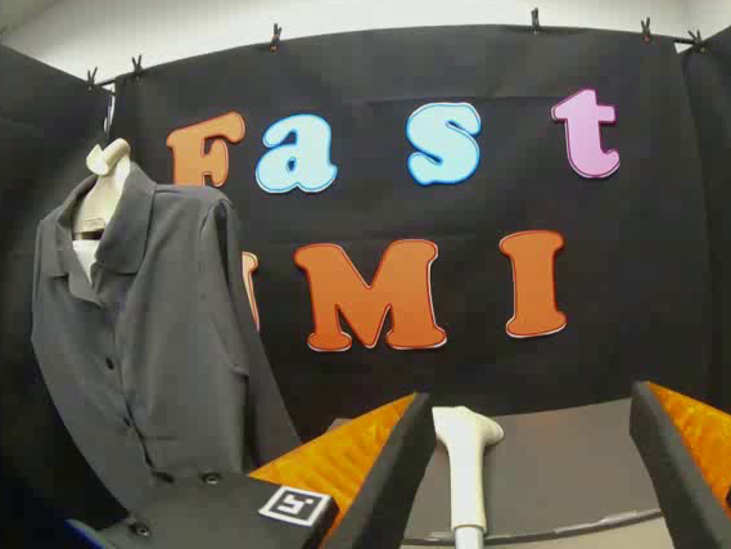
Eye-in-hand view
Of the two, point 440,277 and point 451,464, which is closest to the camera? -> Point 451,464
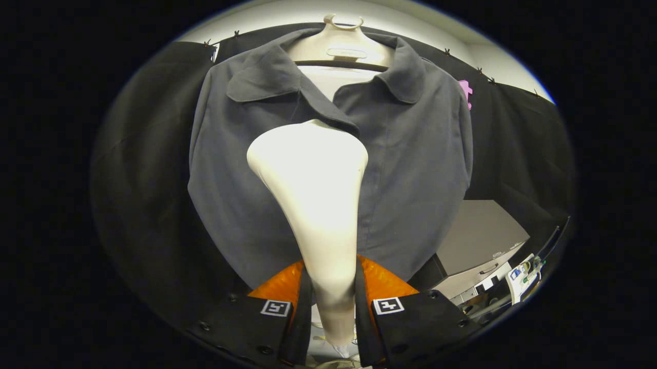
Of the two, point 437,94 and point 219,278, which is closest to the camera? -> Point 437,94
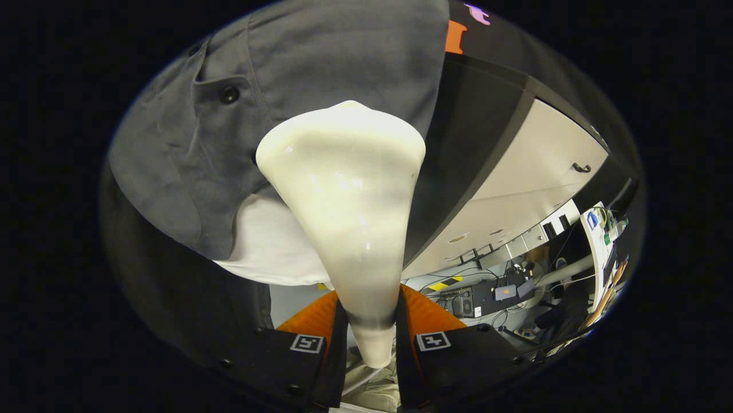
Of the two, point 276,307 and point 364,254, which is closest to the camera? -> Point 364,254
